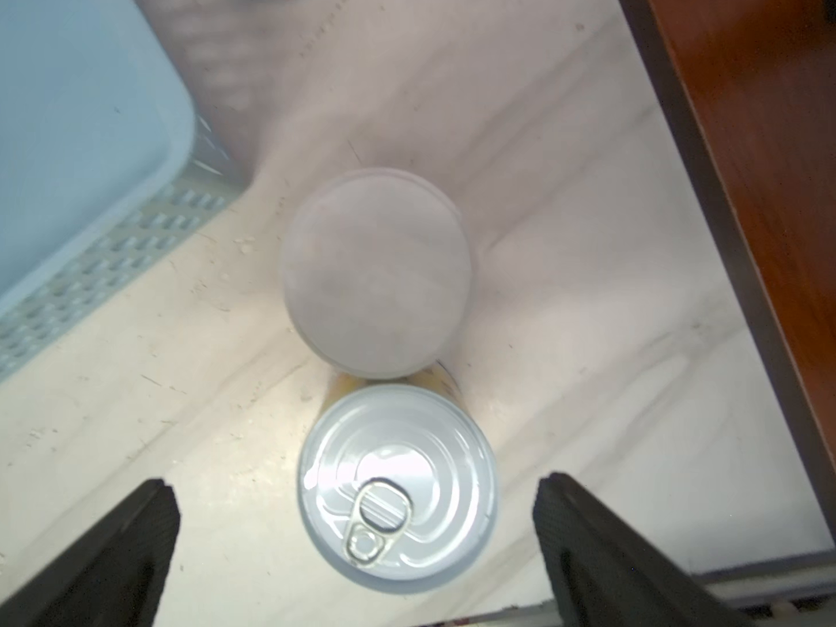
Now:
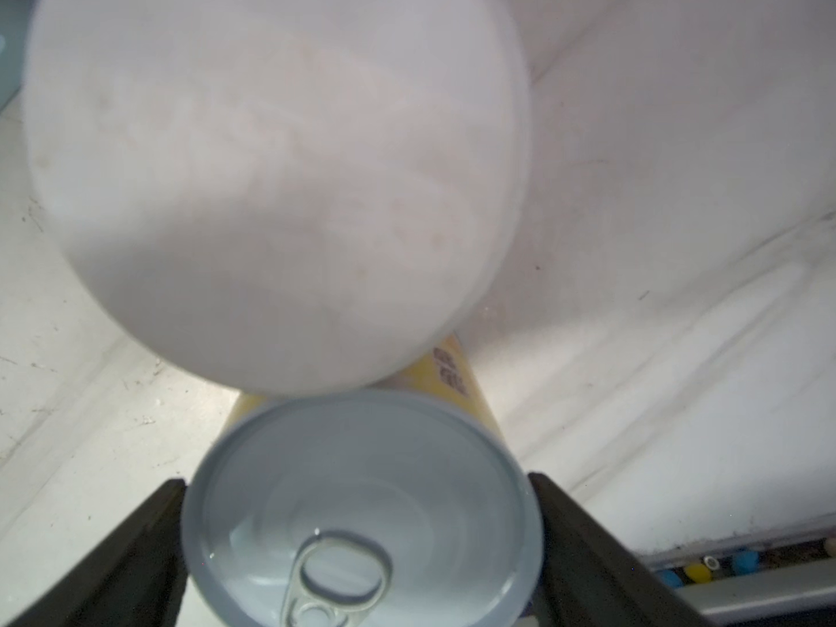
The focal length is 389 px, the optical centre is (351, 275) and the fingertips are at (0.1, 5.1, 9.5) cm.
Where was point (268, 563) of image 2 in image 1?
[340, 500]
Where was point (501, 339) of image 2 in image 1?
[489, 394]
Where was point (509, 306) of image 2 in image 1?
[493, 370]
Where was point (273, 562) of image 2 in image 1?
[342, 499]
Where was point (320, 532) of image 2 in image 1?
[371, 480]
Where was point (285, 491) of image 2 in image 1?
[355, 451]
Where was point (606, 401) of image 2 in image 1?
[565, 447]
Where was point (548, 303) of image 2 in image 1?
[518, 371]
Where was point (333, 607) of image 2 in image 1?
[377, 533]
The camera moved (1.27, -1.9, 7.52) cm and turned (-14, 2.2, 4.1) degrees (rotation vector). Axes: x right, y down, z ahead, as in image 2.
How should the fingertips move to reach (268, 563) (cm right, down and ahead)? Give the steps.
In image 1: (340, 500)
Lens distortion: small
Without the rotation = (340, 500) rotated by (14, -2.2, -4.1) degrees = (338, 388)
Parallax in y = 388 - 563 = -175 px
Pixels from centre = 388 - 275 = 113 px
Depth = (focal length × move down - pixels from centre × move ahead) / parallax = (389 × (-1.9) - 113 × 7.52) / (-175) = (-739.1 - 849.76) / (-175) = -1588.86 / (-175) = 9.1 cm
Right of the camera ≈ -1.9 cm
Down from the camera ≈ 6.3 cm
From the fingertips = (right, down, depth) - fingertips = (-1.9, 6.3, 9.1) - (0.1, 5.1, 9.5) = (-2.0, 1.2, -0.4) cm
Would the fingertips close on that exact spot? yes
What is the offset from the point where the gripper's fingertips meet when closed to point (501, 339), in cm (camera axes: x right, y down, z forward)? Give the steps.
In image 1: (489, 394)
Lens distortion: small, but non-square pixels can throw off triangulation
Depth by eye ≈ 13.5 cm
Right of the camera ≈ 5.2 cm
Down from the camera ≈ 2.0 cm
From the fingertips = (right, down, depth) - fingertips = (5.2, 2.0, 13.5) - (0.1, 5.1, 9.5) = (5.1, -3.1, 4.0) cm
Would the fingertips close on that exact spot? no
